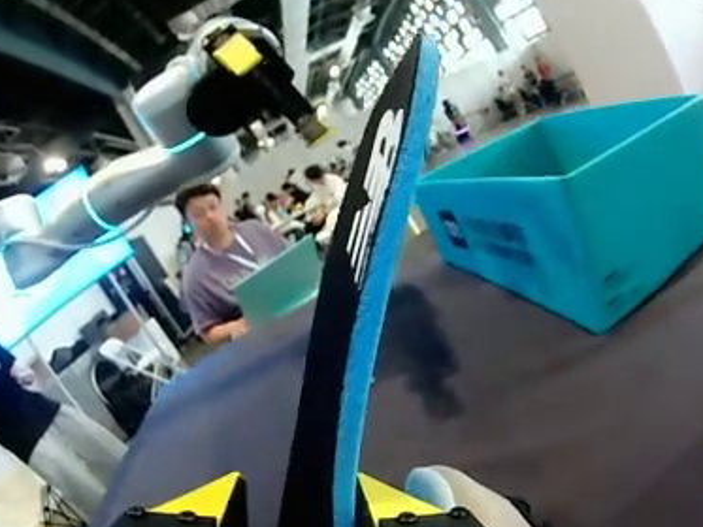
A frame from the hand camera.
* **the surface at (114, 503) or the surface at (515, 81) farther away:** The surface at (515, 81)
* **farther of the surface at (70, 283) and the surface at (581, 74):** The surface at (581, 74)
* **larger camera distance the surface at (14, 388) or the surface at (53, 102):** The surface at (53, 102)
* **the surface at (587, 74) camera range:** 4.90 metres
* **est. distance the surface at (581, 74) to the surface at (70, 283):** 6.92 metres
